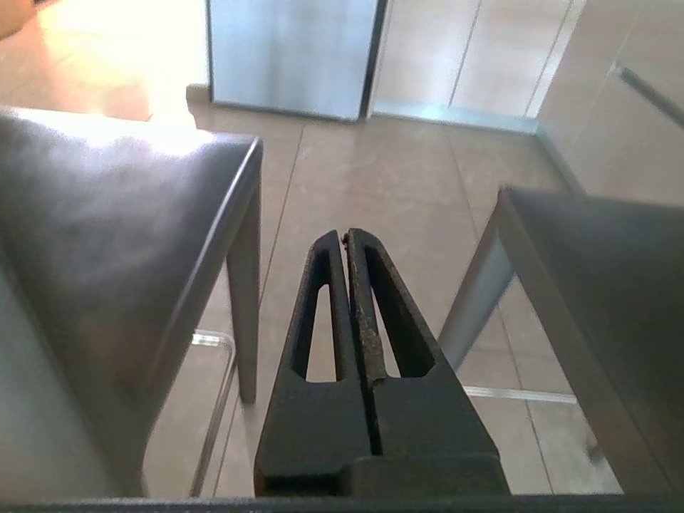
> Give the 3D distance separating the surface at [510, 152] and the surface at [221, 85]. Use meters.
1.20
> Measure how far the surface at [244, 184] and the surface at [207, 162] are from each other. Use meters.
0.04
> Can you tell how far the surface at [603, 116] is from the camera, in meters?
1.50
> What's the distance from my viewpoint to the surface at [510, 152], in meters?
1.92
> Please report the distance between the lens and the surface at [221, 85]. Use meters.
1.83
